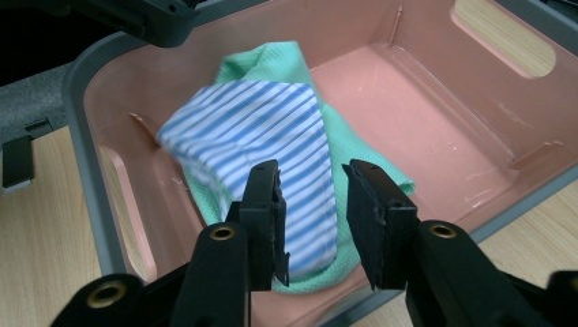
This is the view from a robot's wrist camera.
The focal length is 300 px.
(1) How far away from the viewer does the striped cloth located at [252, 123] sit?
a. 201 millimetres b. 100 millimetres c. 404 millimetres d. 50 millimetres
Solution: a
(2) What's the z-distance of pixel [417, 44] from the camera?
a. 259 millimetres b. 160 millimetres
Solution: a
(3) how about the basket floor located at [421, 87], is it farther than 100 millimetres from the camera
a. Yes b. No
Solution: a
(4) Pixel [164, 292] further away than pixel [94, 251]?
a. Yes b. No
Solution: b
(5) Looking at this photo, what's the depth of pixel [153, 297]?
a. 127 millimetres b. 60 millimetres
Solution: b
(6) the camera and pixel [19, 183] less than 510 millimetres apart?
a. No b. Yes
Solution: b
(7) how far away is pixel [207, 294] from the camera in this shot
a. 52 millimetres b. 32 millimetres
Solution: a
